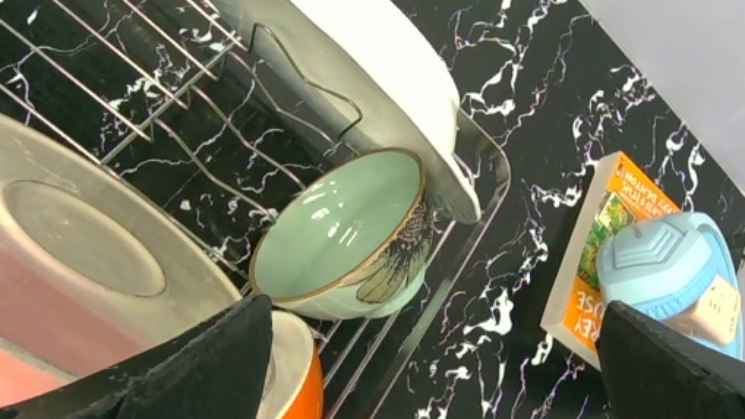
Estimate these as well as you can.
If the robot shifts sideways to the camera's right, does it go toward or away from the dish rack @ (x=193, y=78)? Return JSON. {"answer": "away from"}
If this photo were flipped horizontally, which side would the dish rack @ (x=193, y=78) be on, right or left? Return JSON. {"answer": "right"}
